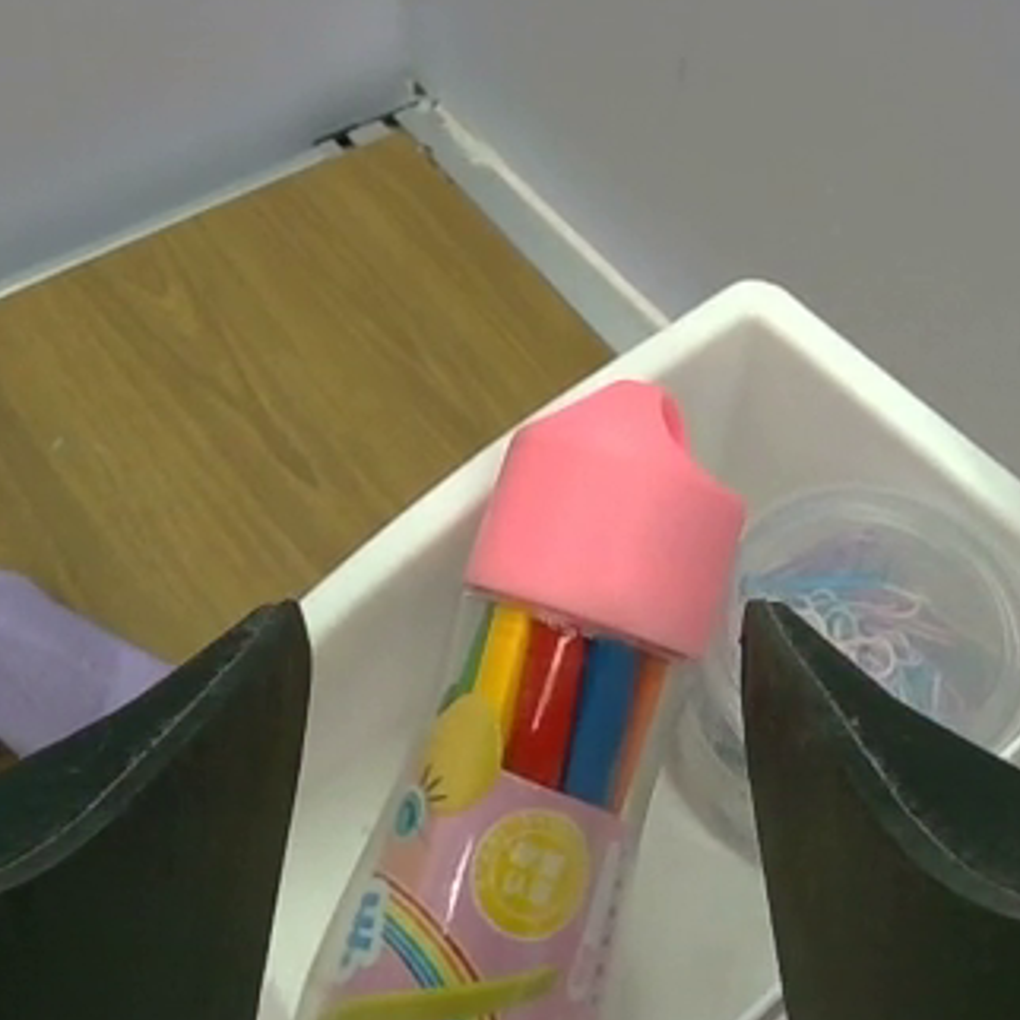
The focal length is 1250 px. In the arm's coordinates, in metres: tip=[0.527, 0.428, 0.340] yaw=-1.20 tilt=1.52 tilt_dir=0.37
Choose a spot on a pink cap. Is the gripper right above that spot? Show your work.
Pink cap: pixel (609, 533)
Where the gripper would land: (512, 793)
Offset right in the picture ≈ 0.013 m
Offset up in the picture ≈ 0.034 m
Picture right, in the arm's axes = (cos(yaw), sin(yaw)) = (cos(-1.20), sin(-1.20)) = (0.362, -0.932)
Picture up, in the arm's axes = (-sin(yaw), cos(yaw)) = (0.932, 0.362)
Move = offset right × picture right + offset up × picture up = 0.013 × (0.362, -0.932) + 0.034 × (0.932, 0.362) = (0.036, 0.000) m
Target = tip + move = (0.527, 0.428) + (0.036, 0.000) = (0.563, 0.428) m
Length of the move = √(0.036² + 0.000²) = 0.036 m
Lined up (within 0.02 m)? 0.036 ≥ 0.02, so no
